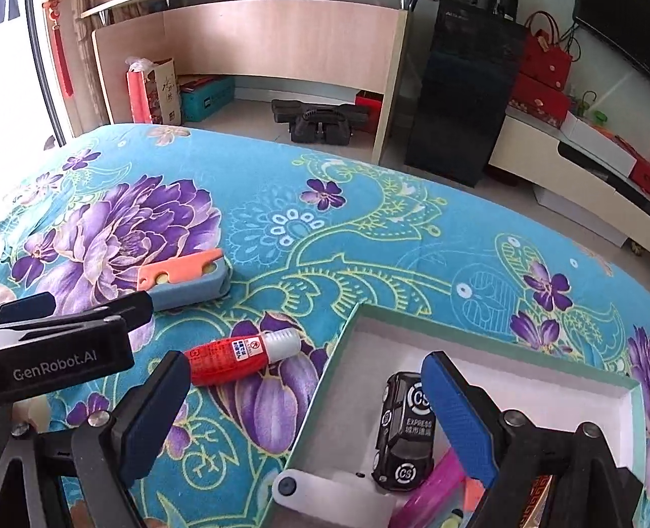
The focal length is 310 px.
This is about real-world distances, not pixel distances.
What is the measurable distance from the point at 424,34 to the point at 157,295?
1386mm

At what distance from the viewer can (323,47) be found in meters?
1.09

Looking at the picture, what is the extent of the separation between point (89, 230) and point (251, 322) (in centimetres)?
20.5

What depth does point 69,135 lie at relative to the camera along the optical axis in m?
1.03

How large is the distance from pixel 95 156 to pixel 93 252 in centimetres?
21.7

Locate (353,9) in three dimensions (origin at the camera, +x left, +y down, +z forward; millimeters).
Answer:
(-135, -1017, 926)

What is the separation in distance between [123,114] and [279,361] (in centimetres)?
151.9

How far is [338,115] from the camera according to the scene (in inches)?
37.04

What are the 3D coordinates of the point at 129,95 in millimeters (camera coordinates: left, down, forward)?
(909, -812, 1090)

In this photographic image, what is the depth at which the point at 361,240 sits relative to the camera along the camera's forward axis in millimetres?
265

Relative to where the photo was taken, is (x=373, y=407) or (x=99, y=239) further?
(x=99, y=239)

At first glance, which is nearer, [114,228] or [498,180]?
[114,228]

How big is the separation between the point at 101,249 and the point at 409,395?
0.28 meters

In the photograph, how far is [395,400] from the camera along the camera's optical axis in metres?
0.16

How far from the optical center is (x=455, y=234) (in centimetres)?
28.2

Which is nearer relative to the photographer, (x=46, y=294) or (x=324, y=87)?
(x=46, y=294)

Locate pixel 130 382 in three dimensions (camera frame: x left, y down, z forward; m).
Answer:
(0.128, 0.079, 0.166)

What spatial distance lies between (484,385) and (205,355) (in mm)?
191

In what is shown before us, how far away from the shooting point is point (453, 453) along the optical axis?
0.455 ft

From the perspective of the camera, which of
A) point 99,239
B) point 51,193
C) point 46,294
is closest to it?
point 46,294

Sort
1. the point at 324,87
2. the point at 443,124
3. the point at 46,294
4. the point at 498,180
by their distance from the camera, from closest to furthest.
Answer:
the point at 46,294 → the point at 443,124 → the point at 498,180 → the point at 324,87

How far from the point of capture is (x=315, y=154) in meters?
0.36

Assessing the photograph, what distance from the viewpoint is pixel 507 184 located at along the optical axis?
4.017 ft
